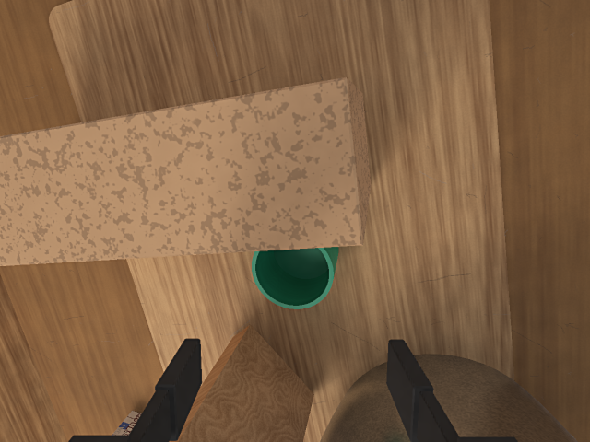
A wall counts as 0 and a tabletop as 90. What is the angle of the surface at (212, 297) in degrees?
90

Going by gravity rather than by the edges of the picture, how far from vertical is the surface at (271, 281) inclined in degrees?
2

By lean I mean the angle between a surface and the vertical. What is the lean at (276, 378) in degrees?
0

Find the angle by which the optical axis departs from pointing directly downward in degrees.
21

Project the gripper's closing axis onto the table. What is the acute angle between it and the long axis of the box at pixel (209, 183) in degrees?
8

